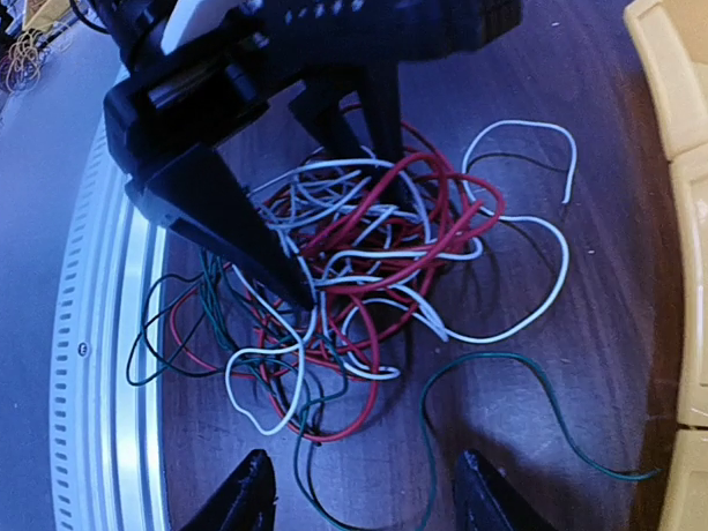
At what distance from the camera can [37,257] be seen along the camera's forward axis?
29.1 centimetres

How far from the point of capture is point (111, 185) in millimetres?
282

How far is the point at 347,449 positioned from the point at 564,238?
145 mm

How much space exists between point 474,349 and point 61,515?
31.8 cm

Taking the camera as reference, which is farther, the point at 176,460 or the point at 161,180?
the point at 176,460

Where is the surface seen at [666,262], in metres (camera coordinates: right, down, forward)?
(0.155, -0.001, 0.151)

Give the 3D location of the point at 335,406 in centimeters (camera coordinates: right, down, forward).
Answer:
(-0.9, 6.7, 17.8)

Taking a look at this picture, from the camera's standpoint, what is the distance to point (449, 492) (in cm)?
15.1

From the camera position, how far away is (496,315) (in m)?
0.171

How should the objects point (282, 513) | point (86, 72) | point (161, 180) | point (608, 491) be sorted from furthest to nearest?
point (86, 72), point (282, 513), point (608, 491), point (161, 180)

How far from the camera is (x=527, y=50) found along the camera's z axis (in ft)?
0.698

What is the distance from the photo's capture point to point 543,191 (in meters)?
0.182

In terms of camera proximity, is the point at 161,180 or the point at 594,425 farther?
the point at 594,425

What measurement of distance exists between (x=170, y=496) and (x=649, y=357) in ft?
0.868

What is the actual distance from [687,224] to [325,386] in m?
0.184

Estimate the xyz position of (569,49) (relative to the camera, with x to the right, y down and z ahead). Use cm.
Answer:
(14.2, -14.3, 20.4)

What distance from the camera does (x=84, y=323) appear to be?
24.3 cm

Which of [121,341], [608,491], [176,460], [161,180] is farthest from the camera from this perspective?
[121,341]

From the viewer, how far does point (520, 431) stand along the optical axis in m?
0.151

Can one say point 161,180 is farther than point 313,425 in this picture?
No

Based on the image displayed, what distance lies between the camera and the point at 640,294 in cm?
15.2

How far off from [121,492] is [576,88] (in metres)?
0.381

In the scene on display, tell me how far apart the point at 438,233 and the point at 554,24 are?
0.189 m
